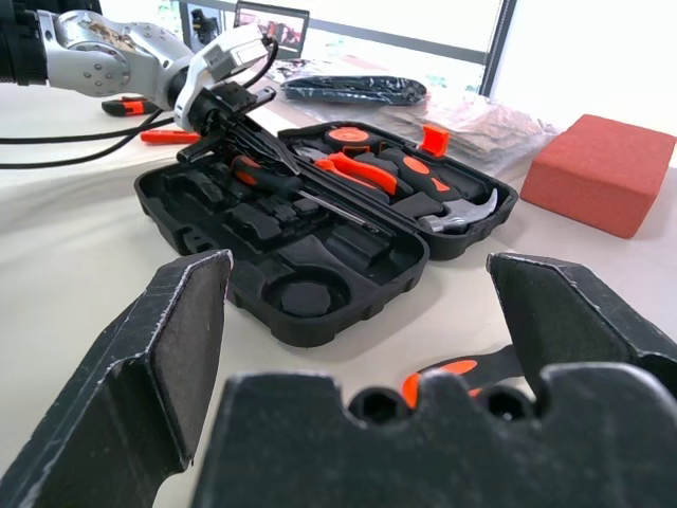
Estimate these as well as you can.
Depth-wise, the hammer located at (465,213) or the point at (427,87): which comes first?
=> the hammer located at (465,213)
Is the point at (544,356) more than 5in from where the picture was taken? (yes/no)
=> no
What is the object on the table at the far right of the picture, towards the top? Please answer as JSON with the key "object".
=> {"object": "red block"}
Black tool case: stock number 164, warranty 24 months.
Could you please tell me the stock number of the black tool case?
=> Stock number 164
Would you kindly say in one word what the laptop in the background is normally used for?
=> Computing
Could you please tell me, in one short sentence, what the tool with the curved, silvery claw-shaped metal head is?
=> It is a claw hammer.
